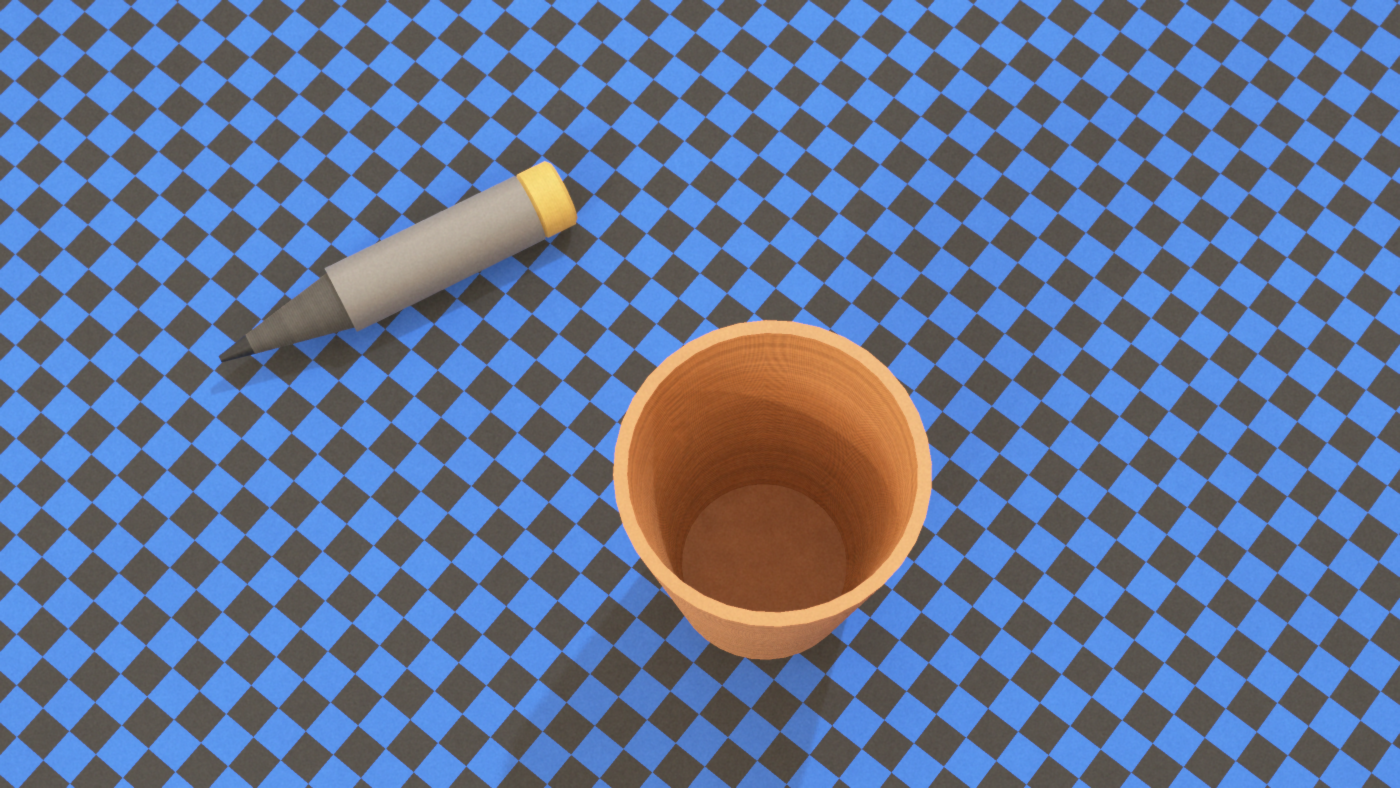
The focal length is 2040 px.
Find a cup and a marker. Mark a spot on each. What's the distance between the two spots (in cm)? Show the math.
Cup: at (771, 482), depth ≈ 52.4 cm
Marker: at (420, 261), depth ≈ 53.1 cm
Offset in the image plane ≈ 10.8 cm
Depth offset = 53.1 − 52.4 = 0.7 cm
Straight-line distance = √(offset in the image plane² + depth offset²) = √(10.8² + 0.7²) = 10.8 cm
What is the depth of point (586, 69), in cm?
56.8
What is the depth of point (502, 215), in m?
0.535
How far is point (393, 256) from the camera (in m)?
0.531
